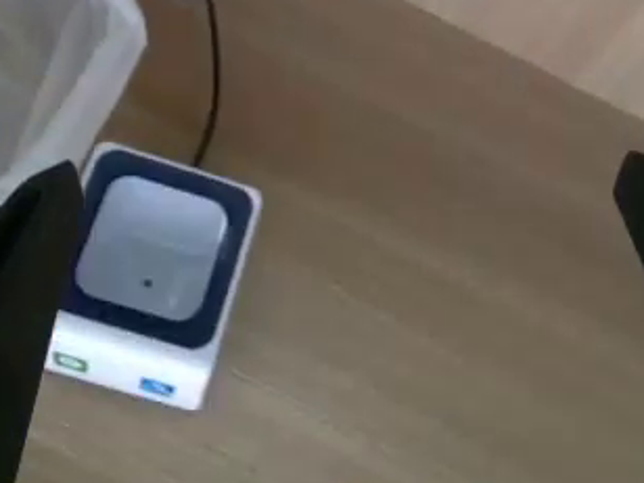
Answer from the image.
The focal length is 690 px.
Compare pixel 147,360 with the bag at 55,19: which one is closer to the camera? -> pixel 147,360
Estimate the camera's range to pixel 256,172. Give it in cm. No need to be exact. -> 49 cm
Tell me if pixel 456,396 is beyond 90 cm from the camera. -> no
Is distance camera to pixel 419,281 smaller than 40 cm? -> no
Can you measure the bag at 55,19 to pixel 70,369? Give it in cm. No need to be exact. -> 24 cm
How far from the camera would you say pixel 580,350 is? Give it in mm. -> 506 mm
